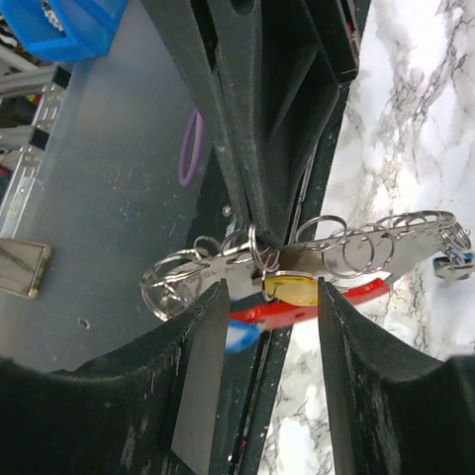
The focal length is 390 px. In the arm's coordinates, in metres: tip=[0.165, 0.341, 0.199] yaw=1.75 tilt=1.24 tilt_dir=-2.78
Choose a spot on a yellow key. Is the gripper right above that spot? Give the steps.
Yellow key: pixel (291, 287)
Where the gripper would land: (288, 296)
Error right in the picture ≈ 0.002 m
Error up in the picture ≈ 0.004 m
Picture right, in the arm's axes = (cos(yaw), sin(yaw)) = (cos(1.75), sin(1.75)) = (-0.178, 0.984)
Picture up, in the arm's axes = (-sin(yaw), cos(yaw)) = (-0.984, -0.178)
Move = error right × picture right + error up × picture up = 0.002 × (-0.178, 0.984) + 0.004 × (-0.984, -0.178) = (-0.004, 0.001) m
Target = tip + move = (0.165, 0.341) + (-0.004, 0.001) = (0.161, 0.342) m
Distance to move = √((-0.004)² + 0.001²) = 0.004 m
Lined up (within 0.02 m)? 0.004 < 0.02, so yes
